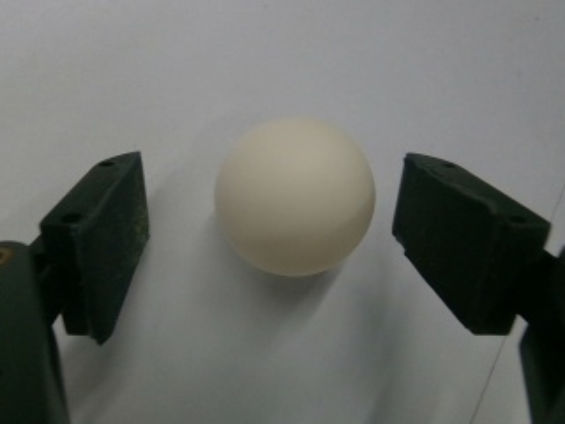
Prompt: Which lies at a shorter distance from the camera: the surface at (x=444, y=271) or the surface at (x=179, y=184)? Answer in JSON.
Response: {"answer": "surface at (x=444, y=271)"}

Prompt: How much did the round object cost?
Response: Can't tell from the photo.

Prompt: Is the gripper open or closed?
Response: It's open.

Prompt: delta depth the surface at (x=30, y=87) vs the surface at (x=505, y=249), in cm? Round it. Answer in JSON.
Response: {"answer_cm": 4}

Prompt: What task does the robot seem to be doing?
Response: It seems to be lining up its gripper to pick up a pale ball from a white surface.

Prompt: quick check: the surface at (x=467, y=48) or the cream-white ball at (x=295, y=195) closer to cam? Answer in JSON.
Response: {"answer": "cream-white ball at (x=295, y=195)"}

